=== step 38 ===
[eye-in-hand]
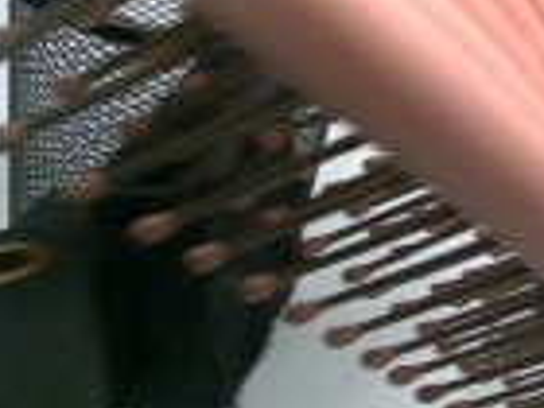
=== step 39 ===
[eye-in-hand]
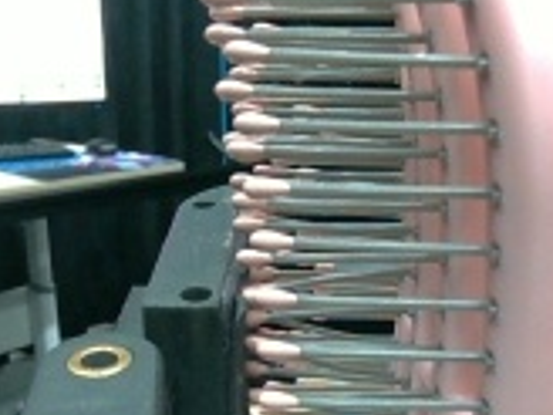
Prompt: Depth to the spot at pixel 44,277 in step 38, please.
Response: 8.2 centimetres

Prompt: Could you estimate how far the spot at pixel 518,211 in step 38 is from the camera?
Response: 6.4 centimetres

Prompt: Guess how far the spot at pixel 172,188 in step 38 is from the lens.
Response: 8.8 centimetres

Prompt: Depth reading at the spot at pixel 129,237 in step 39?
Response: 248.2 centimetres

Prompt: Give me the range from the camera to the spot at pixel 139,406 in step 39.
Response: 6.8 centimetres

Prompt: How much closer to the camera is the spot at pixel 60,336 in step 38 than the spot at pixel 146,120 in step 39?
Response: 243.0 centimetres

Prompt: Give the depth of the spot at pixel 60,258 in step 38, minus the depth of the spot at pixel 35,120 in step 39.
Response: -186.9 centimetres

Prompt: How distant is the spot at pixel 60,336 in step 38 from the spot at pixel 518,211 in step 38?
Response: 3.8 centimetres

